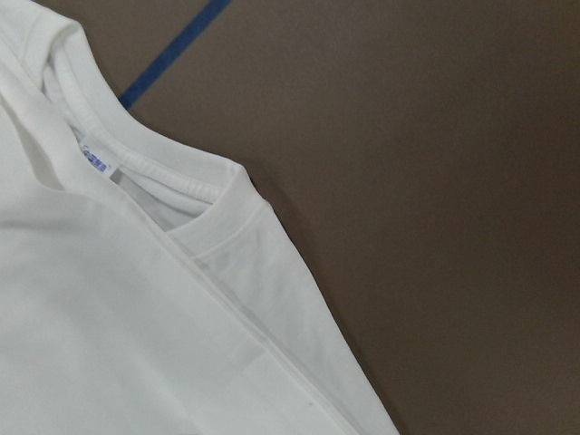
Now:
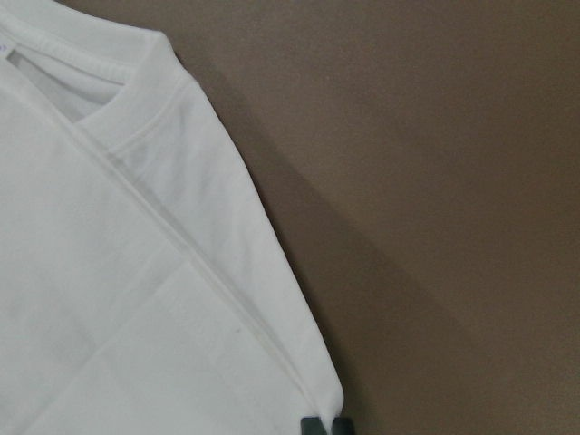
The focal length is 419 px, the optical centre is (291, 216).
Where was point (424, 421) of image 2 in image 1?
out of view
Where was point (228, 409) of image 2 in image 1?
out of view
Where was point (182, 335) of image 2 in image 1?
out of view
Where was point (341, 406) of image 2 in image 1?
out of view
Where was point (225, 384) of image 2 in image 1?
out of view
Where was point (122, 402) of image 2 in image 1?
out of view
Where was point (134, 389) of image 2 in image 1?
out of view
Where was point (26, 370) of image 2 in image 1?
out of view
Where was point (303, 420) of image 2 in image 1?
out of view
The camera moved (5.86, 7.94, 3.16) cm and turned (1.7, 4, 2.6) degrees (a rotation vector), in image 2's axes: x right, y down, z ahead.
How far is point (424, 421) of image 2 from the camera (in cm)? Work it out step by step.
Same point in image 1: out of view, so can't triangulate
Depth by eye ≈ 18.2 cm
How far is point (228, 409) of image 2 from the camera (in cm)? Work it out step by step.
Same point in image 1: out of view, so can't triangulate
Depth by eye ≈ 18.3 cm
